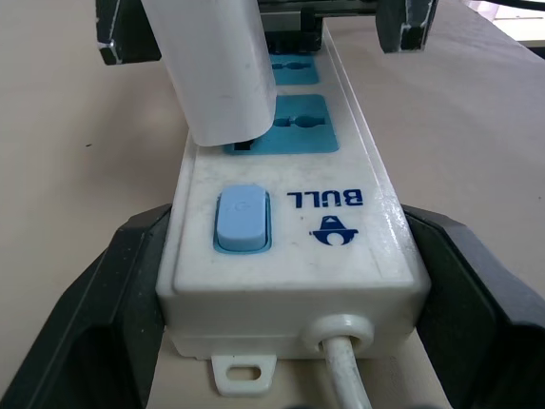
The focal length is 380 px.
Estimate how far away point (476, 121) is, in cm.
17.3
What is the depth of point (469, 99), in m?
0.19
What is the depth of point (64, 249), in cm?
12.2
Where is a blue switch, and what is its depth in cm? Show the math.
Pixel: (242, 217)
Opposite edges: (215, 218), (268, 218)
Apparent span = 268 - 215 = 53 px
Real span: about 1.2 cm
Distance from the camera = focal length * real span / apparent span = 380 * 1.2 / 53 = 8.6 cm
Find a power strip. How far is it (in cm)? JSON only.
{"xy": [298, 245], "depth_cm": 8.3}
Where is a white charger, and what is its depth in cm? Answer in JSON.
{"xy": [211, 51], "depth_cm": 8.2}
